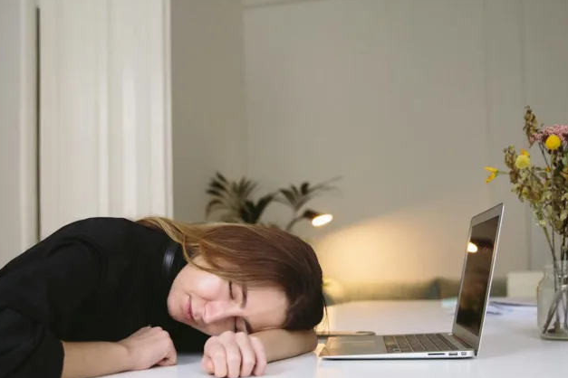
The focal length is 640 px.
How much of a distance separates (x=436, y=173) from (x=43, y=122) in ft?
11.5

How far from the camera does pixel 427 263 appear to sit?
5.39 meters

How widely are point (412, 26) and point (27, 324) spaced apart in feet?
17.3

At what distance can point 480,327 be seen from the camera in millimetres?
1140

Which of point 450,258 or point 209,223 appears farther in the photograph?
point 450,258

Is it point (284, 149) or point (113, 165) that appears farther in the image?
point (284, 149)

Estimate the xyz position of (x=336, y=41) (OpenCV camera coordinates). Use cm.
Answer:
(47, -133, 586)

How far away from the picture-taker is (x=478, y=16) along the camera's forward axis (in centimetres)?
555

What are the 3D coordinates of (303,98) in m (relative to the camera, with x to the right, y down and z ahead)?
(0.17, -0.83, 5.90)

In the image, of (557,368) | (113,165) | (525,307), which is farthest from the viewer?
(113,165)

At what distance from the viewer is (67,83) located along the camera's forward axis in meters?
2.95

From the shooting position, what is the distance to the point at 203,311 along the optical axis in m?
1.19

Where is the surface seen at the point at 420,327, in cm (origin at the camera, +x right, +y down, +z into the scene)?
(40, 40, 184)

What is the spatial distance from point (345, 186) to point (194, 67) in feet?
5.60

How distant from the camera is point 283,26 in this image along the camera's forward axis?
237 inches

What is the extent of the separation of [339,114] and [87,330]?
4.75 m

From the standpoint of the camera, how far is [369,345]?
50.6 inches

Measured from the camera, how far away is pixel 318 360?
1.19m

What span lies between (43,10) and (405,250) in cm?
357

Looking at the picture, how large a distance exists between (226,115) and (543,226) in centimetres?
422

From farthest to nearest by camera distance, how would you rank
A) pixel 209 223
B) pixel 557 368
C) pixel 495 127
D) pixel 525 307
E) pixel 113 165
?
pixel 495 127
pixel 113 165
pixel 525 307
pixel 209 223
pixel 557 368

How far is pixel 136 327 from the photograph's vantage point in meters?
1.26

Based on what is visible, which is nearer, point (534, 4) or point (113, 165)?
point (113, 165)
